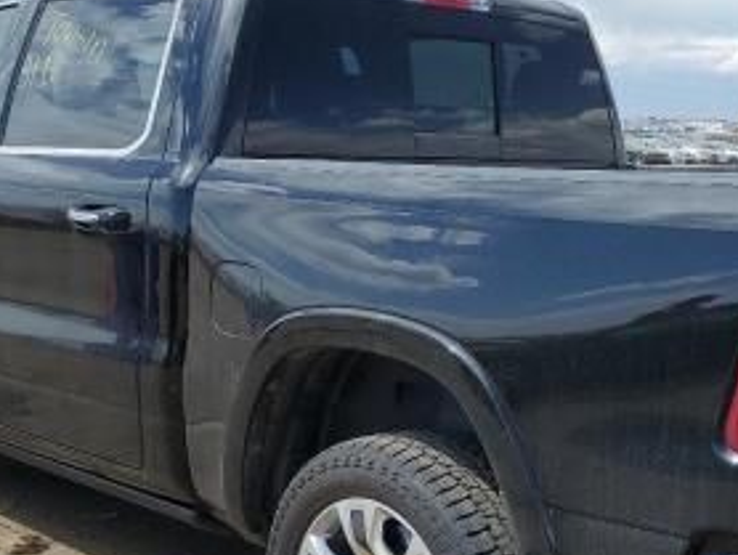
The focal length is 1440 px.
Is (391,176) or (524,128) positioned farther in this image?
(524,128)

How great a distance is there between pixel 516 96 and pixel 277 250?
4.99 ft

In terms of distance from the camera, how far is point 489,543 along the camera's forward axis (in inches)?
121

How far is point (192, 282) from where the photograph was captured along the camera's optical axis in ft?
12.6

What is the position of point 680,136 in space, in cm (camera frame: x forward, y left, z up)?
(1030, -225, 102)

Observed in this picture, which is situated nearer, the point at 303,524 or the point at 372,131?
the point at 303,524

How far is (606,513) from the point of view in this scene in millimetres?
2815

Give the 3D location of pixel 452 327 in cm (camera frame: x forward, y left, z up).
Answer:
(309, -18, -11)

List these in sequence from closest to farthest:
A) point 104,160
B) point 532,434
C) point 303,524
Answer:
point 532,434
point 303,524
point 104,160

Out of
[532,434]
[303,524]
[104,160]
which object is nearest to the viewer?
[532,434]

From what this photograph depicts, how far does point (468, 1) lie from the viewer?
4.67 meters

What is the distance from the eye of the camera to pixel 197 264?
382 cm

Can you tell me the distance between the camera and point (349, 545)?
11.3ft

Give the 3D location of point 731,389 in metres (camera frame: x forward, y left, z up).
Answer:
(2.61, -0.67, -0.20)

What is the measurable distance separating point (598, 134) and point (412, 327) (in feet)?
7.25

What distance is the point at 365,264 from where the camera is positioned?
3320 millimetres

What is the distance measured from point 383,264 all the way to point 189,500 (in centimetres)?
114

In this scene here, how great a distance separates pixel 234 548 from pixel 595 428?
2.66 meters

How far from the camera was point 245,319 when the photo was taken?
12.0 feet

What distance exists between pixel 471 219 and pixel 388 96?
4.43 feet

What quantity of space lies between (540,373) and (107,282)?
1621 mm

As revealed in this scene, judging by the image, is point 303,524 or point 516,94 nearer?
point 303,524

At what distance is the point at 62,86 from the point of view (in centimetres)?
457
